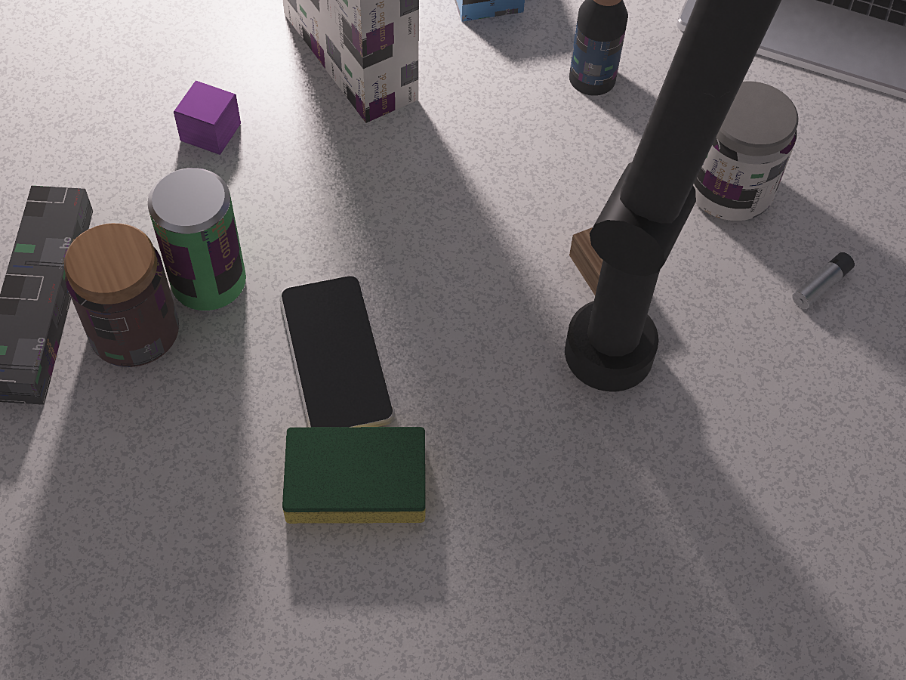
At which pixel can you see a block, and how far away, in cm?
(208,117), 117.8 cm

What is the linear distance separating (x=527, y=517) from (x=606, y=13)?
1.554ft

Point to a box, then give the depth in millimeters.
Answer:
(38, 291), 1084 millimeters

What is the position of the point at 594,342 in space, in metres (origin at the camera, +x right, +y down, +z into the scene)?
(0.117, 0.002, 1.063)

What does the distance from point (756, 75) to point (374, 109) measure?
1.260 ft

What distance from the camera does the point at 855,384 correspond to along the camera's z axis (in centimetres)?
109.7

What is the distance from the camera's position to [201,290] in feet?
3.563

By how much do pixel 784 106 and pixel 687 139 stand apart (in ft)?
1.098

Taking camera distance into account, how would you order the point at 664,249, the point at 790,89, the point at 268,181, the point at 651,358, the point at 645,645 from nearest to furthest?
1. the point at 664,249
2. the point at 645,645
3. the point at 651,358
4. the point at 268,181
5. the point at 790,89

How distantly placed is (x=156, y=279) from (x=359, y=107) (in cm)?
30.7

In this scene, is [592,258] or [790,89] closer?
[592,258]

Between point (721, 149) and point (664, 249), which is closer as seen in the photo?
point (664, 249)

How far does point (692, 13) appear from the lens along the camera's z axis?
2.490 ft

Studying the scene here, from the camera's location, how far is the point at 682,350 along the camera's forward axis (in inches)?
43.69

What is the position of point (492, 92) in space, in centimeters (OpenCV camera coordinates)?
(3.9, -24.3, 125.9)

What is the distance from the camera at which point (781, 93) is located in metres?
1.125

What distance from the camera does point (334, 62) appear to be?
1233mm

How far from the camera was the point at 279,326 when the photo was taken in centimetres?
111.2

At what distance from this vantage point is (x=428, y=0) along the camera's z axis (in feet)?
4.341
